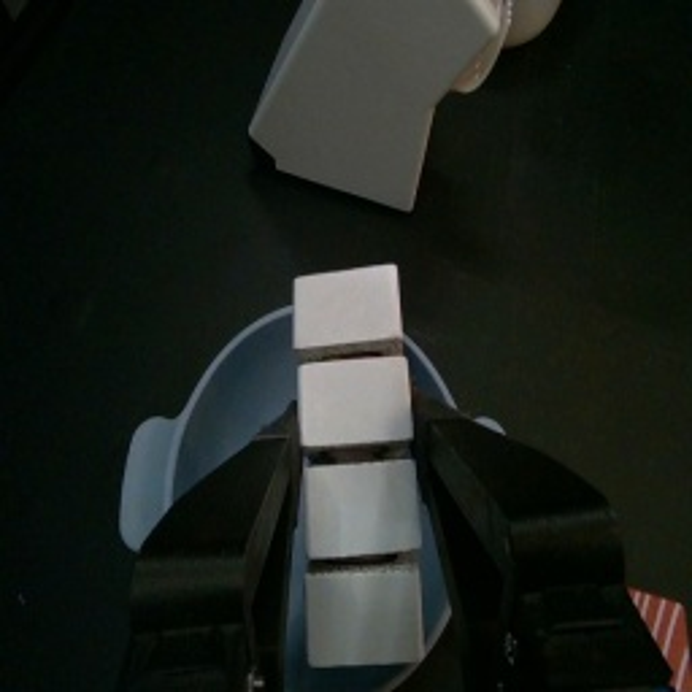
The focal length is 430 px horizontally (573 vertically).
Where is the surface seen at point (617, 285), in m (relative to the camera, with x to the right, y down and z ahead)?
(0.165, -0.029, 0.257)

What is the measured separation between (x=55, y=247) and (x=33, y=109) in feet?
0.30

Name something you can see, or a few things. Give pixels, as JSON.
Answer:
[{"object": "bowl", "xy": [185, 447]}, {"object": "white segmented bar", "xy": [352, 409]}]

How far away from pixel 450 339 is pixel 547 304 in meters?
0.06

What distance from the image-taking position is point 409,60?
19.1 centimetres

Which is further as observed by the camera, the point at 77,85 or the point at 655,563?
the point at 77,85

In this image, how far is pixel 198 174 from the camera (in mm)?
274

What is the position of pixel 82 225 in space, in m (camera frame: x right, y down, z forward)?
(-0.164, -0.057, 0.260)

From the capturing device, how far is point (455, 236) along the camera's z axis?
0.867 feet

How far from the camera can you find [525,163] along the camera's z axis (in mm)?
285

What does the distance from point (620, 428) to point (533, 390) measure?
48 millimetres

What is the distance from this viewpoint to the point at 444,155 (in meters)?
0.28

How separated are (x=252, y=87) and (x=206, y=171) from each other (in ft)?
0.20

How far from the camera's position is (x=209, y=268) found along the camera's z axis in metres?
0.25

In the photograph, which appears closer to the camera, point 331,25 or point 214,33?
point 331,25

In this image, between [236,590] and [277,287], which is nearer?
[236,590]

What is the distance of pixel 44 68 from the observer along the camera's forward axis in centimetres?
29.9

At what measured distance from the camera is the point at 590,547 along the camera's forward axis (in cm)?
7.2
